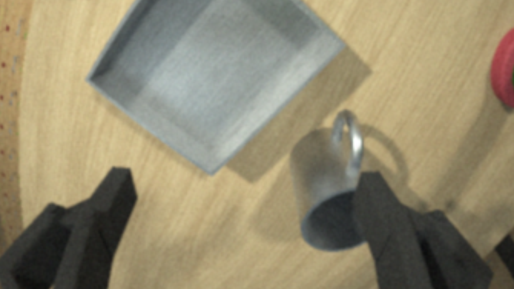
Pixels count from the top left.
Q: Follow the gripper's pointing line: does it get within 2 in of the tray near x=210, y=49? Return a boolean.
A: true
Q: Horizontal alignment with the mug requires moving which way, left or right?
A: right
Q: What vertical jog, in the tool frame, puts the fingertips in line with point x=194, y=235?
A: down: 8.2 in
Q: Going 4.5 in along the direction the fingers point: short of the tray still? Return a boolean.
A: true
